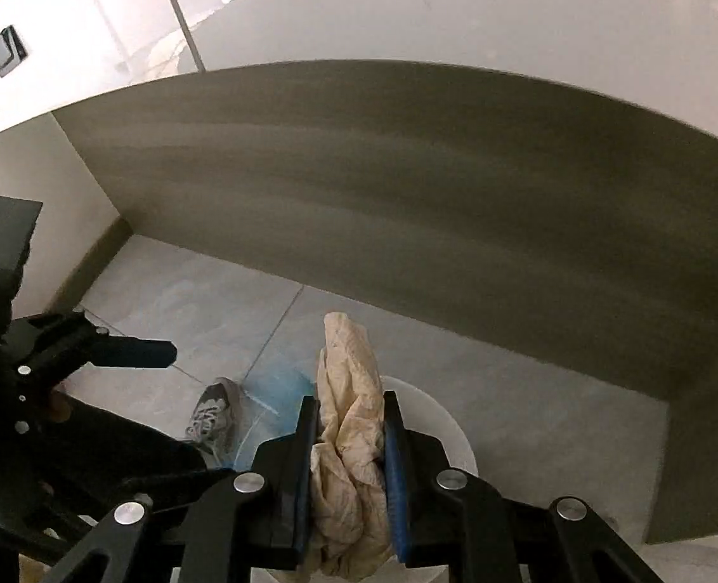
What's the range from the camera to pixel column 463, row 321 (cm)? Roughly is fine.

approx. 66 centimeters

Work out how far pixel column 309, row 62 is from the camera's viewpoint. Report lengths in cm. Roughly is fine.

approx. 39 centimeters

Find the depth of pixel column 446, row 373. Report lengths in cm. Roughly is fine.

approx. 66 centimeters

